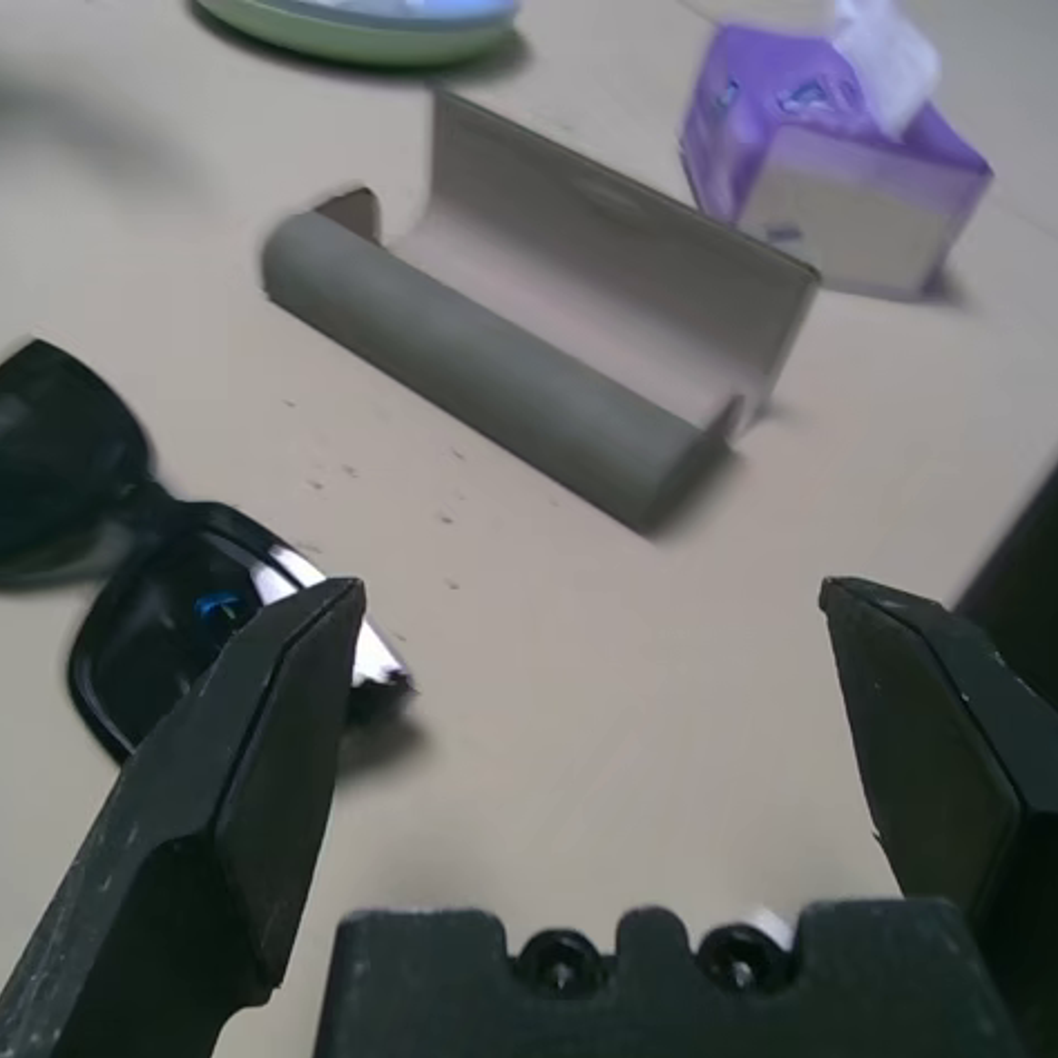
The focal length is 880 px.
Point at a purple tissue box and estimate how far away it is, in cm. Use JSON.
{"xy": [789, 157], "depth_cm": 33.8}
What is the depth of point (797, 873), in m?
0.182
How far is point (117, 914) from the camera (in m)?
0.068
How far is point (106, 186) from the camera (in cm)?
31.5
